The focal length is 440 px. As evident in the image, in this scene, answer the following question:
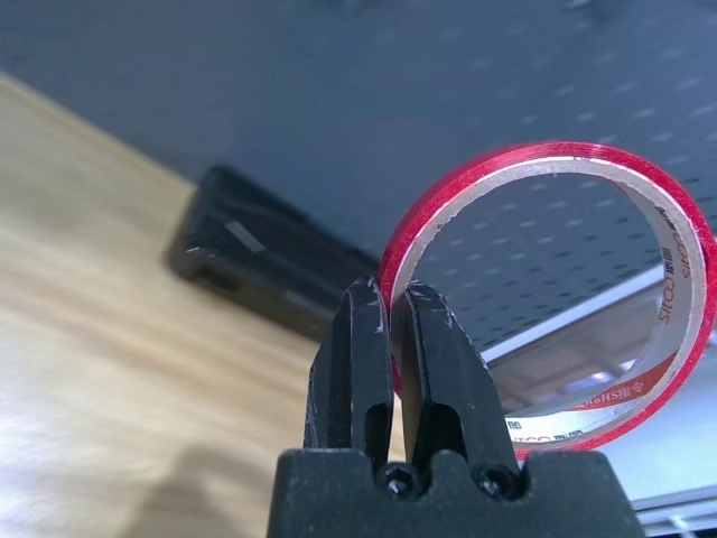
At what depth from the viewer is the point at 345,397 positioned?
0.083 meters

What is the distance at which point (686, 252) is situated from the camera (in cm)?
12.4

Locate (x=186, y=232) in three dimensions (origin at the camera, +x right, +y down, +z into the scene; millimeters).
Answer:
(-96, -19, 257)

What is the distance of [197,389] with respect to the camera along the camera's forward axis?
0.239m

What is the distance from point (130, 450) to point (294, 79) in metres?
0.212

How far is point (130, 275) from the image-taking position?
250 millimetres

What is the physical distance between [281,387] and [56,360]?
12.3cm

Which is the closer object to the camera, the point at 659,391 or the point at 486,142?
the point at 659,391

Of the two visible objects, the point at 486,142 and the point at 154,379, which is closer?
the point at 154,379

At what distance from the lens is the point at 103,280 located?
238 mm

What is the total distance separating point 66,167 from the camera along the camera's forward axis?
259 millimetres

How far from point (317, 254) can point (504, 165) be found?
213 mm

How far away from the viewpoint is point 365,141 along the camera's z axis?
28.9 cm

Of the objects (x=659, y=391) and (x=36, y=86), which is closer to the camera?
(x=659, y=391)

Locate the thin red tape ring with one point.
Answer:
(629, 269)

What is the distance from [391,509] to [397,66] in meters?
0.245

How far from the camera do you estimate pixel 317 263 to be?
1.022 ft

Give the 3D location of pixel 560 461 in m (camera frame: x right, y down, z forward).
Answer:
(0.031, 0.029, 0.066)
